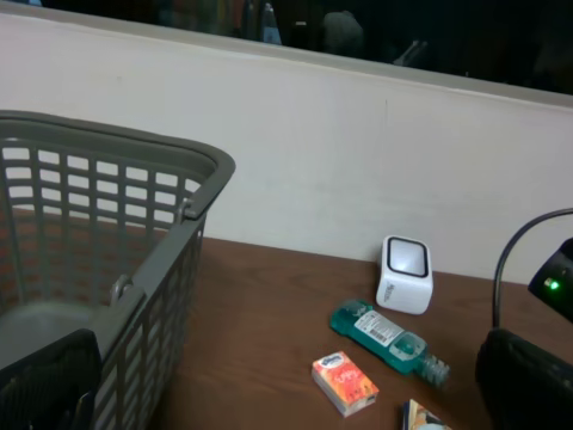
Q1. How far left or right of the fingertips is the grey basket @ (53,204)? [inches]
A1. From here, 10.5 in to the left.

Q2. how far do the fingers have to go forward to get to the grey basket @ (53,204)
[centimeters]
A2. Something like 33.7 cm.

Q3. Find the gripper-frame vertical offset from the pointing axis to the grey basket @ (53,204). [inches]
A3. Move the gripper 4.5 in down.

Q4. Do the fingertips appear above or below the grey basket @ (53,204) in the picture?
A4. In the picture, the fingertips are below the grey basket @ (53,204).

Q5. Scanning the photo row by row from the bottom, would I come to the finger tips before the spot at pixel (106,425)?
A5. No.

